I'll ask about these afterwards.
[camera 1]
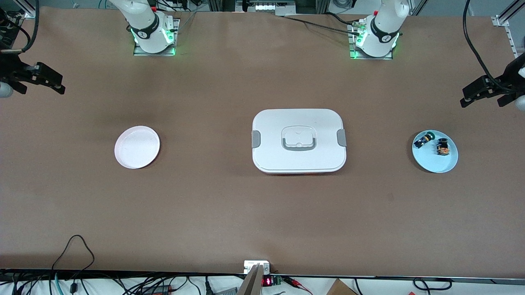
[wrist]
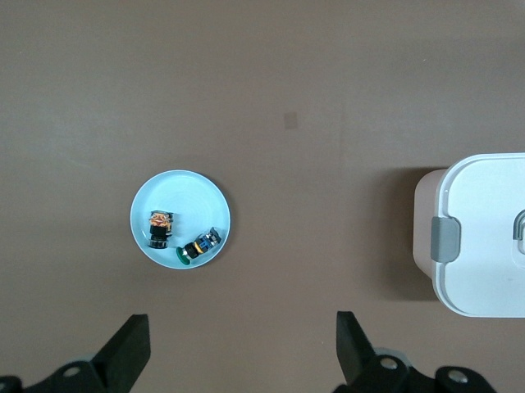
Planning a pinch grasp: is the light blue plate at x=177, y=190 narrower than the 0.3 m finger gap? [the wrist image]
Yes
